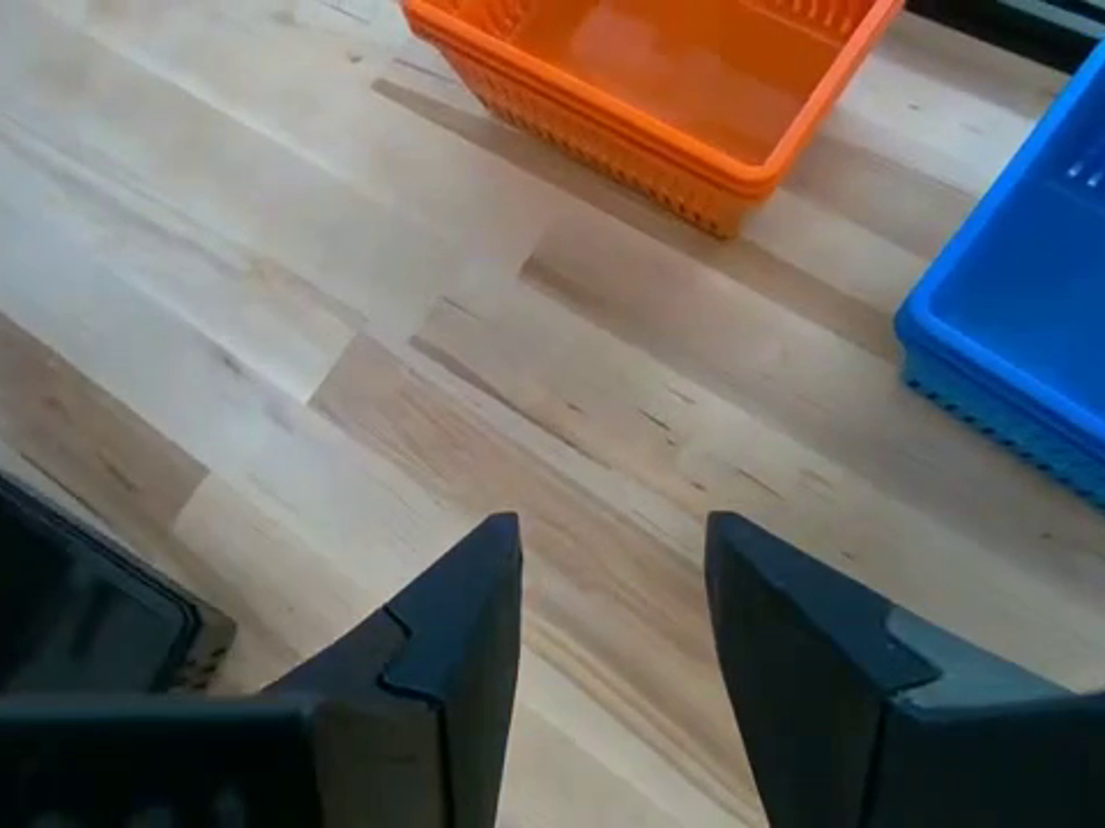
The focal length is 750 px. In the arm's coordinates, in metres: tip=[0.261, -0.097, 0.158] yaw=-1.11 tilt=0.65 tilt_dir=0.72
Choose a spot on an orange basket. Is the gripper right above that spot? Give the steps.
Orange basket: pixel (682, 90)
Going straight down, the gripper lands at: (668, 592)
Error right in the image: about 0.014 m
Error up in the image: about 0.208 m
Image right, in the arm's axes = (cos(yaw), sin(yaw)) = (cos(-1.11), sin(-1.11)) = (0.445, -0.896)
Image up, in the arm's axes = (-sin(yaw), cos(yaw)) = (0.896, 0.445)
Move = error right * image right + error up * image up = 0.014 * (0.445, -0.896) + 0.208 * (0.896, 0.445) = (0.193, 0.080) m
Goal = tip + move = (0.261, -0.097) + (0.193, 0.080) = (0.454, -0.017) m
Distance to move = sqrt(0.193^2 + 0.080^2) = 0.209 m
Lined up (within 0.02 m)? 0.209 >= 0.02, so no
